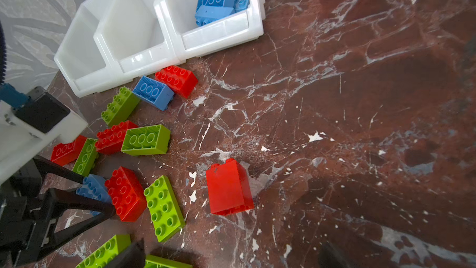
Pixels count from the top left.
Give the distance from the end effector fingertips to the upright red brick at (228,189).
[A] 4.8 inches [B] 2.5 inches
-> [B]
